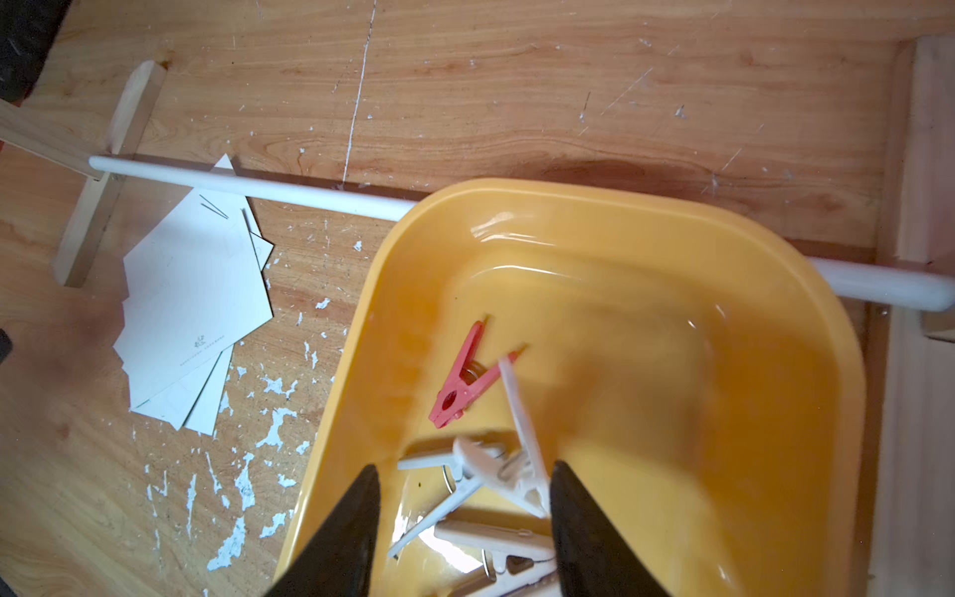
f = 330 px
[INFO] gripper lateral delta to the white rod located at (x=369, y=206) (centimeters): left: 6.3
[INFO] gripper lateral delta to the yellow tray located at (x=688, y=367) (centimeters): right: 10.2
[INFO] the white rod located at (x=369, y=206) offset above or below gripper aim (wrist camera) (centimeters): up: 3.8
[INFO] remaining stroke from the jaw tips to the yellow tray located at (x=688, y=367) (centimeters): 6.3
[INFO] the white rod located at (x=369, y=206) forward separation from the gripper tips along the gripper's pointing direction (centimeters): 14.8
